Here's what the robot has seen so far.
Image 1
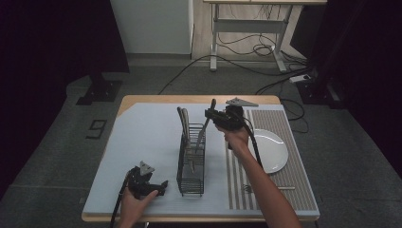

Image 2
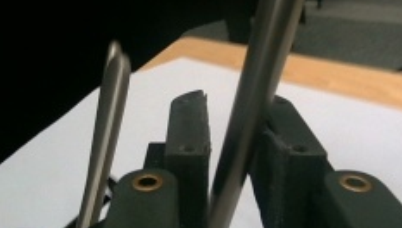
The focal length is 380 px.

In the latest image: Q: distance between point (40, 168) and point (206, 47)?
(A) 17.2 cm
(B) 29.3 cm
B
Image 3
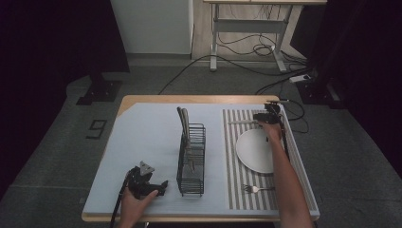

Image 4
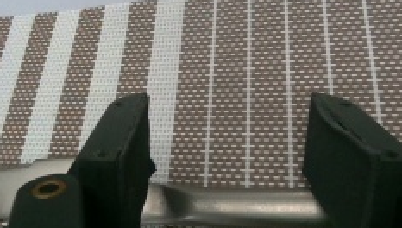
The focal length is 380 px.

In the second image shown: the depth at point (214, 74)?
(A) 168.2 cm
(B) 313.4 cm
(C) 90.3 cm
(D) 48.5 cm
D
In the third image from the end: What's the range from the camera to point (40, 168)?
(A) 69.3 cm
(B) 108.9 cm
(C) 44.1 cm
C
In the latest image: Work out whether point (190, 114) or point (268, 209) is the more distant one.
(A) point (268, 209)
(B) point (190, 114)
B
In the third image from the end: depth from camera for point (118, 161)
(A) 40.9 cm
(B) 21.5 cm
A
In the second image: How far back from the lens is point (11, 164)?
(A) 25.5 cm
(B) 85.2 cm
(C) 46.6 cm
C
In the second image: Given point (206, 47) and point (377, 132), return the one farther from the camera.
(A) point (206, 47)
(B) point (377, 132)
A
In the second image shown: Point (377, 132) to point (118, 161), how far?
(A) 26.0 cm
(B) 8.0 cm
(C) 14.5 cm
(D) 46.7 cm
A
